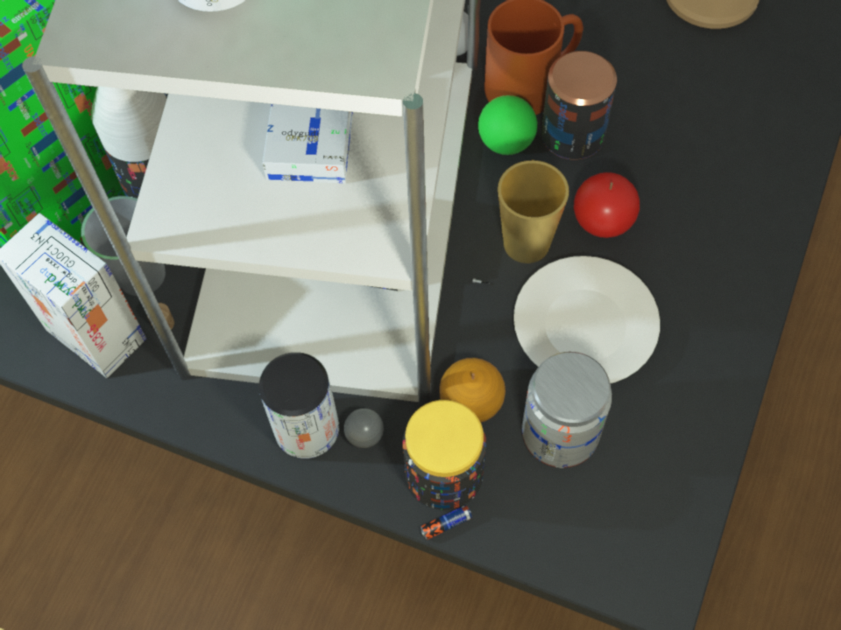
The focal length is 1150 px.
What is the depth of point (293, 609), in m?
1.98
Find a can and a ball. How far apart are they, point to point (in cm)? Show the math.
Can: at (300, 404), depth ~ 106.7 cm
Ball: at (363, 428), depth ~ 114.5 cm
Offset in the image plane ~ 6.3 cm
Depth offset = 114.5 - 106.7 = 7.8 cm
Total distance = sqrt(offset in the image plane**2 + depth offset**2) = sqrt(6.3**2 + 7.8**2) = 10.0 cm
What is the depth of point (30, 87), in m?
1.08
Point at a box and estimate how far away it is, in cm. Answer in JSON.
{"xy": [72, 294], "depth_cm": 107.7}
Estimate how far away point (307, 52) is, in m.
0.77
